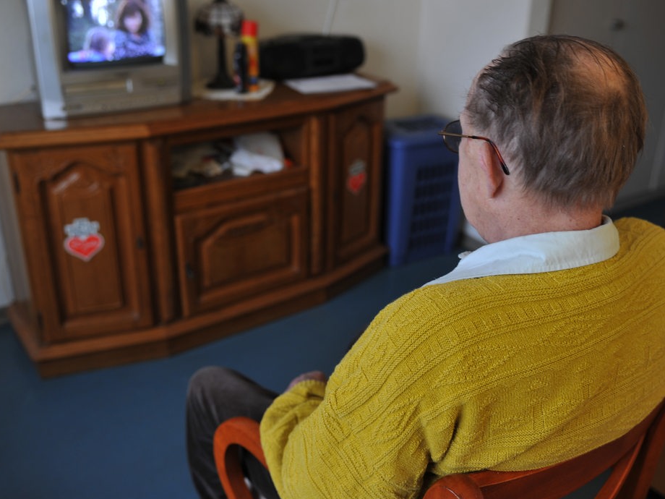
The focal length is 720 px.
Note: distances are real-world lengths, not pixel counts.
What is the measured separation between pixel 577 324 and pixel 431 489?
29 centimetres

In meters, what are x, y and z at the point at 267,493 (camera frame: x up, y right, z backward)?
(-0.44, -0.12, -1.30)

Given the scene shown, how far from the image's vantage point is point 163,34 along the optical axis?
2421mm

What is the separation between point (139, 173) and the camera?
7.54 ft

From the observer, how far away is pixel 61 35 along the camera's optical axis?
87.2 inches

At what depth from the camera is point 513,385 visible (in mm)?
876

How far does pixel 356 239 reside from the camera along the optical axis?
3136 mm

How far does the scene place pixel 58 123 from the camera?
2236 mm

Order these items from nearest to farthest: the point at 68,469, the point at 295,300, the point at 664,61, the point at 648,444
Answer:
the point at 648,444, the point at 68,469, the point at 295,300, the point at 664,61

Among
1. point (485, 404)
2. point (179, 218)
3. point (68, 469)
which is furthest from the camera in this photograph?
point (179, 218)

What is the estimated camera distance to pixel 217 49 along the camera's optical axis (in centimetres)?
291

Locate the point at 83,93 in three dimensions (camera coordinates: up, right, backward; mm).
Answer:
(497, -795, -2295)

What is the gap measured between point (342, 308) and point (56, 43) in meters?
1.46

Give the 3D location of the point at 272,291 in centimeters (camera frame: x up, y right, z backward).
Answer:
(-17, -23, -281)

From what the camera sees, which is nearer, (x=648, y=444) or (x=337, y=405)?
(x=337, y=405)

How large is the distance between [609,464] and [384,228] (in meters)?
2.34

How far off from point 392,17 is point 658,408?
2681 mm

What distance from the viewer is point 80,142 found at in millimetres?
2174

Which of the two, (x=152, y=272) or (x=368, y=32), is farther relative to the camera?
(x=368, y=32)

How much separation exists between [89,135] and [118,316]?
660 millimetres

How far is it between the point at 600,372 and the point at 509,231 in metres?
0.22

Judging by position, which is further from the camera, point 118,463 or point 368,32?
point 368,32

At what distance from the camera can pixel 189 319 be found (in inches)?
103
